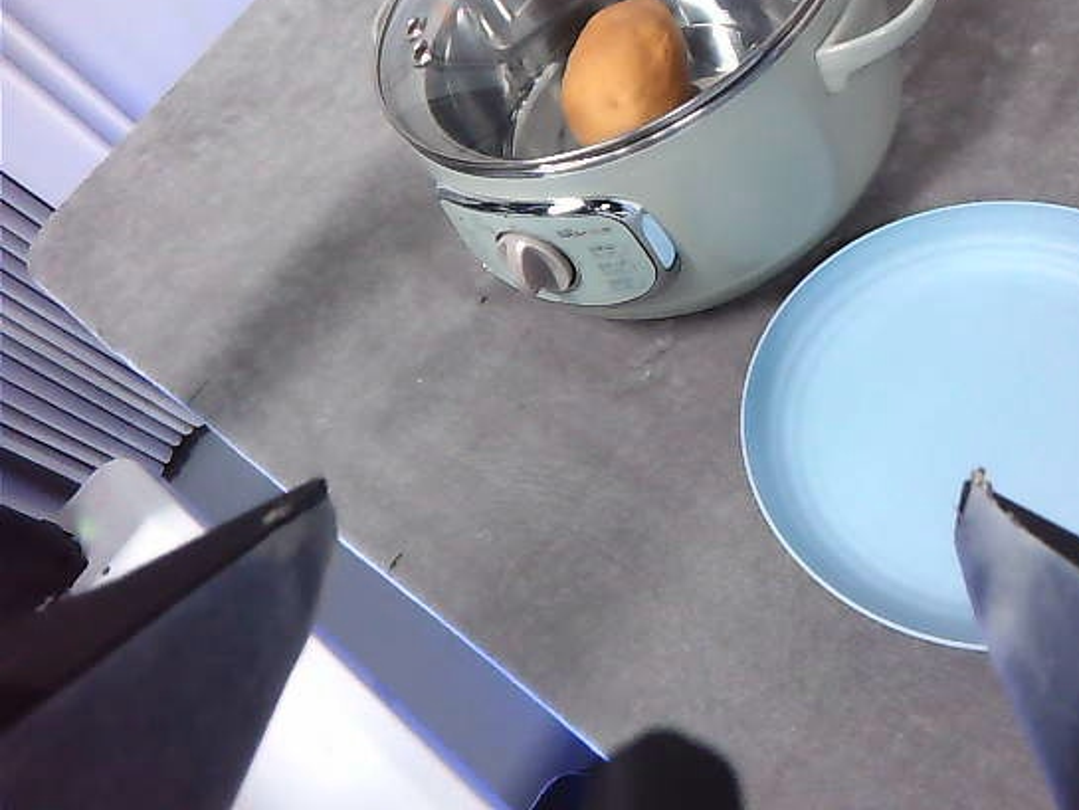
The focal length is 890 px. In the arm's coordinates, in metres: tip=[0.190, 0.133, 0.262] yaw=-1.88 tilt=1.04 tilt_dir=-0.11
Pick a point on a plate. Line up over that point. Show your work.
Plate: pixel (1010, 403)
Spot straight below the gripper: (865, 793)
Error right in the picture: about 0.083 m
Error up in the picture: about 0.144 m
Picture right, in the arm's axes = (cos(yaw), sin(yaw)) = (cos(-1.88), sin(-1.88)) = (-0.304, -0.953)
Picture up, in the arm's axes = (-sin(yaw), cos(yaw)) = (0.953, -0.304)
Move = error right * picture right + error up * picture up = 0.083 * (-0.304, -0.953) + 0.144 * (0.953, -0.304) = (0.112, -0.123) m
New position = tip + move = (0.190, 0.133) + (0.112, -0.123) = (0.302, 0.010) m
Distance to move = sqrt(0.112^2 + (-0.123)^2) = 0.166 m
Lined up before moving (within 0.02 m)? 0.166 >= 0.02, so no
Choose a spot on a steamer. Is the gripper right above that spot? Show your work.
Steamer: pixel (674, 179)
Spot straight below the gripper: (865, 793)
Error right in the picture: about -0.034 m
Error up in the picture: about 0.212 m
Picture right, in the arm's axes = (cos(yaw), sin(yaw)) = (cos(-1.88), sin(-1.88)) = (-0.304, -0.953)
Picture up, in the arm's axes = (-sin(yaw), cos(yaw)) = (0.953, -0.304)
Move = error right * picture right + error up * picture up = -0.034 * (-0.304, -0.953) + 0.212 * (0.953, -0.304) = (0.212, -0.032) m
New position = tip + move = (0.190, 0.133) + (0.212, -0.032) = (0.402, 0.101) m
Distance to move = sqrt(0.212^2 + (-0.032)^2) = 0.214 m
Lined up (within 0.02 m)? 0.214 >= 0.02, so no
